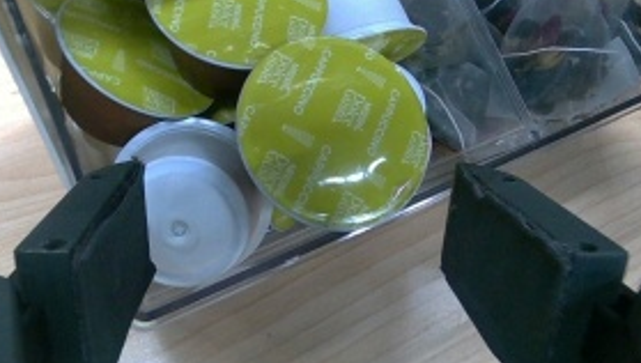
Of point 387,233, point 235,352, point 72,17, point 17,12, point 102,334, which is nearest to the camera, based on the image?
point 102,334

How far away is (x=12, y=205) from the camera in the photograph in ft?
0.691

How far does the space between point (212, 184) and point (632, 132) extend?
244mm

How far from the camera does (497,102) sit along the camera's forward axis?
0.585ft

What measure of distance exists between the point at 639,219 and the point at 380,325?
0.137 m

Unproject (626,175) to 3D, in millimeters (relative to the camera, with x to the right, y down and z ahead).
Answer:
(148, -2, 260)

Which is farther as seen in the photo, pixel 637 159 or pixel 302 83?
pixel 637 159

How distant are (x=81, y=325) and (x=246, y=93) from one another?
7.5 centimetres

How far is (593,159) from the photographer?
265 millimetres

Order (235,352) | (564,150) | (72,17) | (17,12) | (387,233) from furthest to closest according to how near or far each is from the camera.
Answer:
(564,150) > (387,233) > (235,352) > (72,17) > (17,12)

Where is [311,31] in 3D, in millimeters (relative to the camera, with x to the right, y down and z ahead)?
(-3, -43, 144)

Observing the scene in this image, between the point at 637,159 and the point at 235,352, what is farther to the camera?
the point at 637,159

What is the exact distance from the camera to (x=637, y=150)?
0.892 feet

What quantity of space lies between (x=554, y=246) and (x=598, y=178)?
0.210 metres

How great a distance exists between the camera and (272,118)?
4.96 inches

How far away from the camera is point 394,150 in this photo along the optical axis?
135 millimetres

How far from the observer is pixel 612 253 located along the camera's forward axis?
0.232ft

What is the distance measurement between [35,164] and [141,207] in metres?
0.169

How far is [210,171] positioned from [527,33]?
0.131 meters

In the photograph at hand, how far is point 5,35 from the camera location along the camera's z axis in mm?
113

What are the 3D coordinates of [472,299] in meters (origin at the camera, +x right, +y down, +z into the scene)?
(0.027, 0.022, 0.094)

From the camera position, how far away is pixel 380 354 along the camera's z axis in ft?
0.621

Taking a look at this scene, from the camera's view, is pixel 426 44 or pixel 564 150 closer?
pixel 426 44
